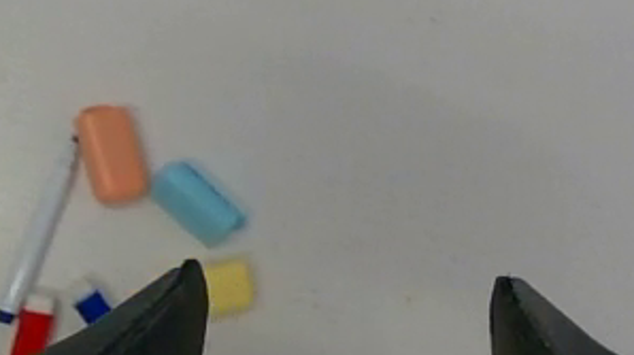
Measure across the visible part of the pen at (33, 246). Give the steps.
Actual size: about 8.6 cm
Edge pixels: (4, 324), (76, 137)
Size in the image = sqrt((76 - 4)^2 + (324 - 137)^2) = 200 px
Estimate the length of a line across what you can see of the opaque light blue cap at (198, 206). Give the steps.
Actual size: about 4.3 cm
Edge pixels: (159, 169), (229, 235)
Size in the image = sqrt((229 - 159)^2 + (235 - 169)^2) = 96 px
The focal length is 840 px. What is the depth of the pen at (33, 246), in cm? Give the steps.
Distance = focal length * actual size / size in the image = 840 * 8.6 / 200 = 36.1 cm
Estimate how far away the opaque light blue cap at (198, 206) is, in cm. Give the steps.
Distance = focal length * actual size / size in the image = 840 * 4.3 / 96 = 37.6 cm
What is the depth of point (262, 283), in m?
0.403
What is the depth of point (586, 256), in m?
0.482
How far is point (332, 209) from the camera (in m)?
0.422
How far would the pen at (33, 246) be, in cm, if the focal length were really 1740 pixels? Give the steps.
Distance = focal length * actual size / size in the image = 1740 * 8.6 / 200 = 74.8 cm
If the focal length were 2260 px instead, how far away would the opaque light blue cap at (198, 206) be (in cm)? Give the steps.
Distance = focal length * actual size / size in the image = 2260 * 4.3 / 96 = 101.2 cm
